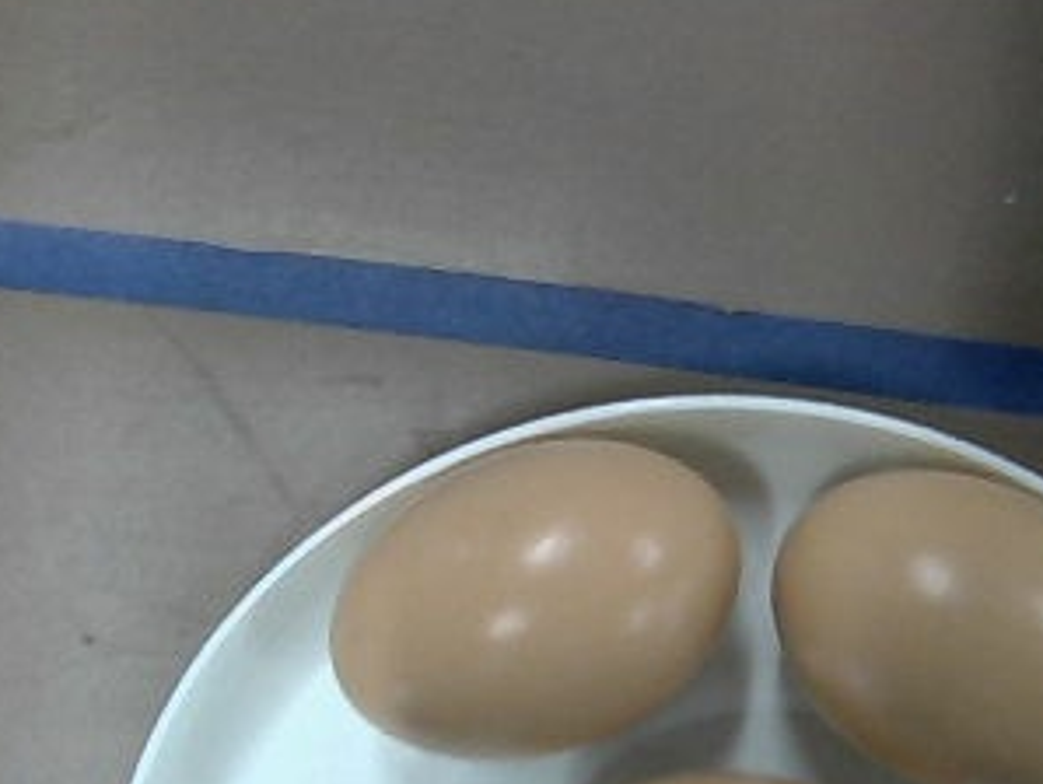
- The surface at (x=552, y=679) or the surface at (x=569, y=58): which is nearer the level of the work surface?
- The surface at (x=569, y=58)
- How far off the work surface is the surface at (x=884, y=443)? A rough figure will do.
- 0.02 metres
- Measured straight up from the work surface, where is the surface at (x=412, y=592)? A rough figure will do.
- 0.03 metres
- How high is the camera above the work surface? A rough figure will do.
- 0.24 metres
